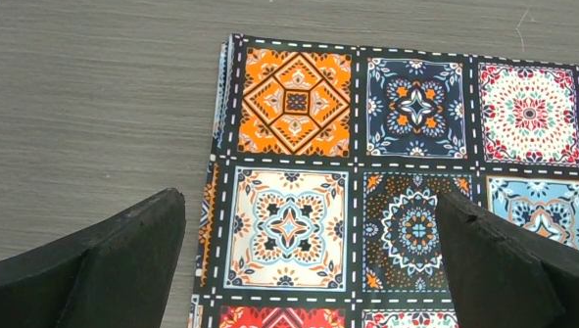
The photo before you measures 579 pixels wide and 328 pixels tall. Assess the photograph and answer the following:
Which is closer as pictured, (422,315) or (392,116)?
(422,315)

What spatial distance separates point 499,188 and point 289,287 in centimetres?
21.4

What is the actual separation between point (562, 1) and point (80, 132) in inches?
20.50

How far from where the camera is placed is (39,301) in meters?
0.075

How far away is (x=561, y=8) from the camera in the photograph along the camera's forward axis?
0.442 meters

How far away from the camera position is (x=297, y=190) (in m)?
0.384

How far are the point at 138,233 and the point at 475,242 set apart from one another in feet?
0.289

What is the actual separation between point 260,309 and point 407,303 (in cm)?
12.5

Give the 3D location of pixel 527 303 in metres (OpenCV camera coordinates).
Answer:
(0.047, 0.028, 0.082)

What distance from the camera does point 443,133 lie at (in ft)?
1.316

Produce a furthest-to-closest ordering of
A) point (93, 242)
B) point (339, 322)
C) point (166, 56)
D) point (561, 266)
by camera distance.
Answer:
point (166, 56) → point (339, 322) → point (93, 242) → point (561, 266)

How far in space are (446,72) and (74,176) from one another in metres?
0.365

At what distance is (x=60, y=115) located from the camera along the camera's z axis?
0.401 meters

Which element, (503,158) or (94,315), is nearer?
(94,315)

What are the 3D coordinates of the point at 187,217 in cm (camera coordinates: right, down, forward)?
(-8.8, 4.7, 37.9)

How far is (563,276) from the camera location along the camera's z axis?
7.0cm

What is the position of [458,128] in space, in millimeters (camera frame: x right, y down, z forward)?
(166, -35, 403)

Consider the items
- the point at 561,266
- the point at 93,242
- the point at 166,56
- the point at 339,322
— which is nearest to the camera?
the point at 561,266

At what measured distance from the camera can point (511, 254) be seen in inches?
3.45

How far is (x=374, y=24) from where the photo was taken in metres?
0.433

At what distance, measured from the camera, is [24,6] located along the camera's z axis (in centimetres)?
43.2

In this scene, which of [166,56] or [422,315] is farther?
[166,56]

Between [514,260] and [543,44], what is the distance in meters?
0.436
